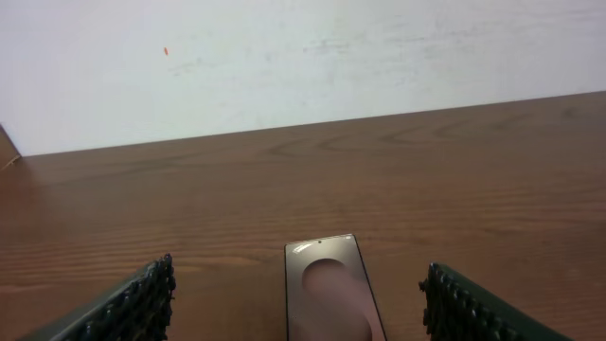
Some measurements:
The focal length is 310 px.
The distance separating the surface at (214, 202) and the surface at (468, 187) is roughly 33.8 centimetres.
From the lens, the surface at (24, 24) is about 50.1 centimetres away.
The nearer to the camera, of the surface at (218, 315) and the surface at (468, 187), is the surface at (218, 315).
Checking the surface at (151, 26) against the surface at (63, 295), the farther from the camera turns out to be the surface at (151, 26).
Relative to the camera, the surface at (214, 202) sits at a depth of 42.3 centimetres.
